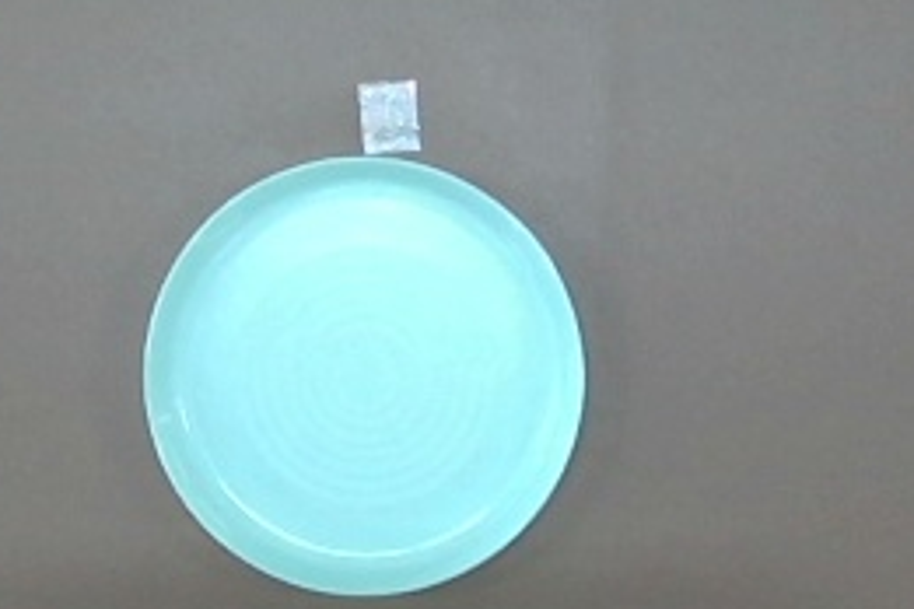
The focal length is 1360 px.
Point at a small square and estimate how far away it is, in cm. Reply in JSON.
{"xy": [383, 99], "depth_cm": 57.6}
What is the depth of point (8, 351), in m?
0.59
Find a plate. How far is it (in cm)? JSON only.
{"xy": [362, 334], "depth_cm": 58.8}
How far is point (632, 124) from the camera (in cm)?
57.6
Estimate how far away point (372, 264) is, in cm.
58.3
